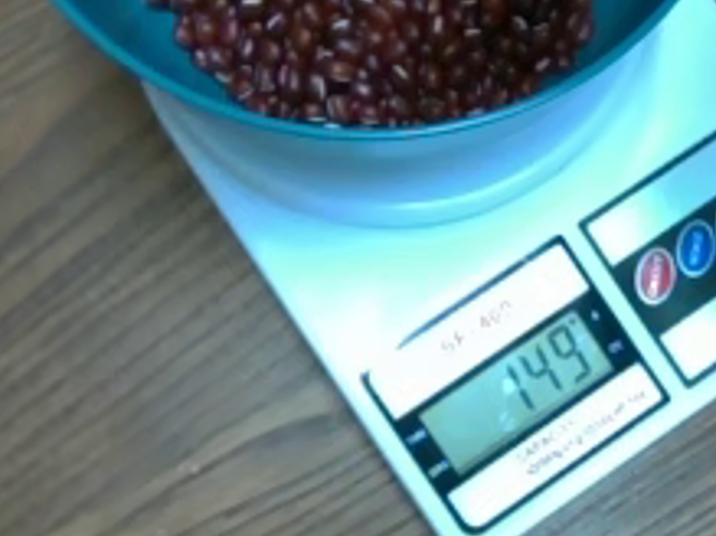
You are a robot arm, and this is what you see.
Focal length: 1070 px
**From the camera, how far is point (184, 328)? [cm]**
~31.7 centimeters

**What depth does the camera see point (570, 14) at? [cm]**
~27.8 centimeters

**What's the range from the camera to point (204, 442)? [cm]**
~30.9 centimeters

